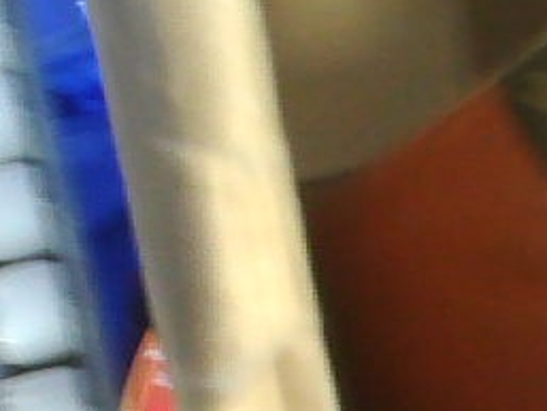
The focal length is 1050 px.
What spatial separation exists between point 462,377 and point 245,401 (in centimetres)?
4.7

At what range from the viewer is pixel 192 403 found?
0.247 feet

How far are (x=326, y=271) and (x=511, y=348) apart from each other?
4.6 cm

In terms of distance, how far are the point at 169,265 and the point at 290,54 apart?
0.194 meters

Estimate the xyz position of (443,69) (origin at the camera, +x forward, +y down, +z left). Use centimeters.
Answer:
(27.5, -3.5, -4.4)

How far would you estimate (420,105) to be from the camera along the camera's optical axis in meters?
0.271

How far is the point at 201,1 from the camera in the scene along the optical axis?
0.076 meters

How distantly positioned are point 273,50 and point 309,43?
0.011 m

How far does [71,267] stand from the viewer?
0.304 metres

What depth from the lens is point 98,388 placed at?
0.956 feet

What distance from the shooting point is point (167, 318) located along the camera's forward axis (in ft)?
0.251

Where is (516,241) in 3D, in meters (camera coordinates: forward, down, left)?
(0.102, 0.004, -0.023)

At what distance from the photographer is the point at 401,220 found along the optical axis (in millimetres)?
126

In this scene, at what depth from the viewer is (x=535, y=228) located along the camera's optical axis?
0.326 ft

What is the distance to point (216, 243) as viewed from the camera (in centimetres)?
7.6

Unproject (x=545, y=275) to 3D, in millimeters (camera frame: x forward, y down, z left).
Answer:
(98, 7, -25)

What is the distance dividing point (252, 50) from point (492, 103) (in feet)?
0.109

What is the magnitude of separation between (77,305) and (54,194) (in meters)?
0.036
